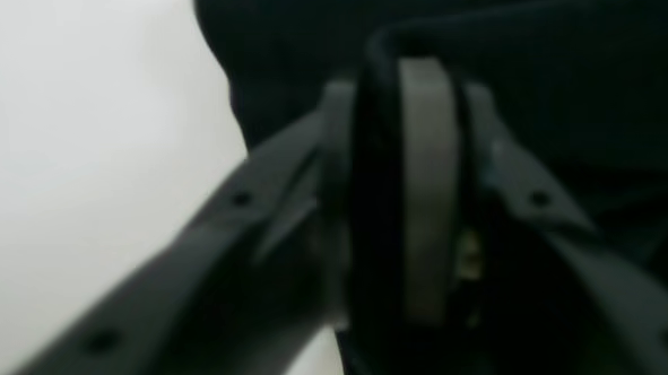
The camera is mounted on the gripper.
[INFO] far object the spot at pixel <45, 338> vs the spot at pixel <130, 106>: the spot at pixel <45, 338>
[INFO] Euclidean the spot at pixel <107, 99>–the spot at pixel <63, 287>: 6.9 cm
[INFO] the spot at pixel <63, 287> camera range: 22.5 cm
